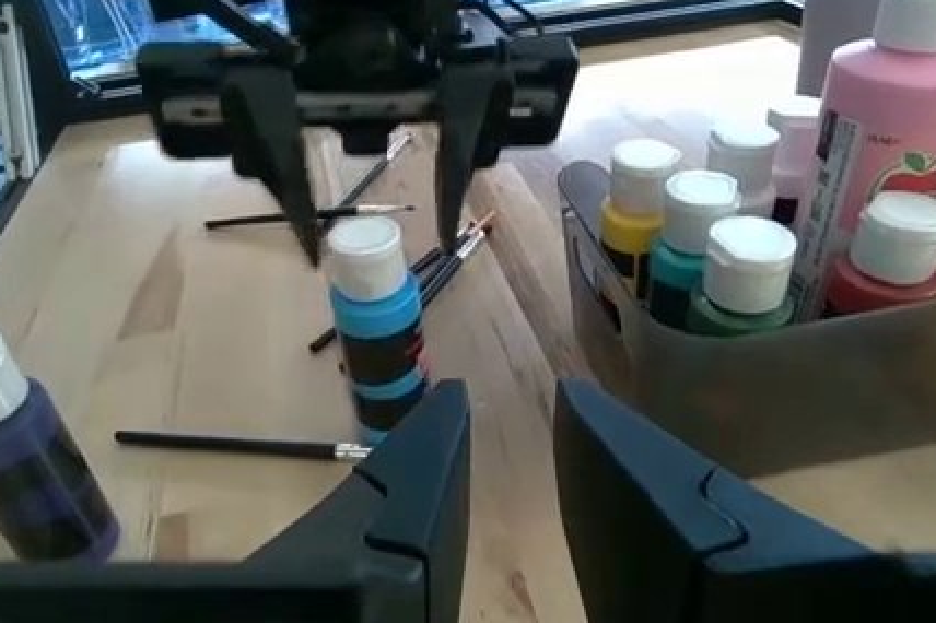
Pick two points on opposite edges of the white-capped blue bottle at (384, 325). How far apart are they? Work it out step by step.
Actual span ≈ 3.1 cm
Edge pixels: (339, 335), (421, 318)
Apparent span = sqrt((421 - 339)^2 + (335 - 318)^2) = 84 px
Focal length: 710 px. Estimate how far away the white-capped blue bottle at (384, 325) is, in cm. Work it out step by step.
Depth = focal length * actual span / apparent span = 710 * 3.1 / 84 = 26.2 cm
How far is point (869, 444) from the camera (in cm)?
27.8
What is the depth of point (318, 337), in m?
0.370
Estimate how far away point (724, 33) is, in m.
0.728
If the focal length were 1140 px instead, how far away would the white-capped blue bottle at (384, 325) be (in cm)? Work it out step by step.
Depth = focal length * actual span / apparent span = 1140 * 3.1 / 84 = 42.1 cm
